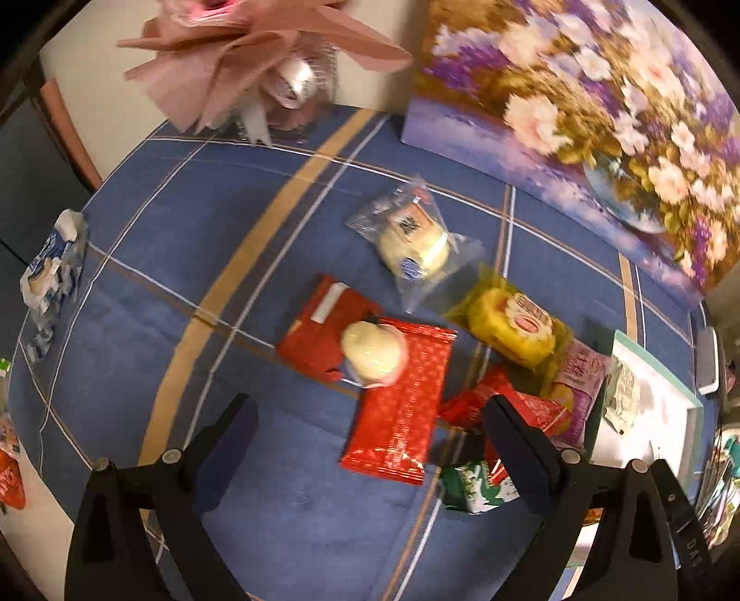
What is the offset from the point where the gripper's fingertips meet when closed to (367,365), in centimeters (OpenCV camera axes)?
(-0.1, -0.3, 5.4)

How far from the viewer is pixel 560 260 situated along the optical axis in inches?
10.54

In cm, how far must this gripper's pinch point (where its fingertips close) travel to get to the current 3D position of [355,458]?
8.4

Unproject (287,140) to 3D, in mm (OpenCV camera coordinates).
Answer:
(-109, -237, 316)

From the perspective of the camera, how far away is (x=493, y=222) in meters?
0.28

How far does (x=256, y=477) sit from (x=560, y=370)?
0.836 ft

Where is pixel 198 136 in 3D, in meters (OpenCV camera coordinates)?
(-0.277, -0.293, 0.328)

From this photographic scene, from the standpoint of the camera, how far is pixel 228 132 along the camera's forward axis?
0.33m

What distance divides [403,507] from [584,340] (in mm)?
238

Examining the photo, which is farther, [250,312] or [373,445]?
[250,312]

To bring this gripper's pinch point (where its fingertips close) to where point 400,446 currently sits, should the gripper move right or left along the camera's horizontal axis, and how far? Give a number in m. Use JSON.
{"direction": "right", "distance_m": 0.023}

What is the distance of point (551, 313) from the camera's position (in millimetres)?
241

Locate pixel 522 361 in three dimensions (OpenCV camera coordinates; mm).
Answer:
(121, 35, 199)

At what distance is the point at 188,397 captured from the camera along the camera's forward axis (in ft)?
0.63

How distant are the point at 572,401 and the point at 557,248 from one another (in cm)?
19.1

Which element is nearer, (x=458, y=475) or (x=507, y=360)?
(x=458, y=475)

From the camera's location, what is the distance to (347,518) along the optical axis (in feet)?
0.56

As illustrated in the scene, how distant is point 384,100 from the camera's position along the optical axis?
33.9 centimetres

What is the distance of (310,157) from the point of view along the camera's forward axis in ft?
0.99

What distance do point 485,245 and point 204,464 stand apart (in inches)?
11.22

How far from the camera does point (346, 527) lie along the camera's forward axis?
16.7 cm

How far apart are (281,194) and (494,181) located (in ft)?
0.85

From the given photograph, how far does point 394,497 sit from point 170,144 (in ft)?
1.87

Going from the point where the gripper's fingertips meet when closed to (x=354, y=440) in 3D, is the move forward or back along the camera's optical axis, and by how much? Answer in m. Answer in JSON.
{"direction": "forward", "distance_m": 0.057}
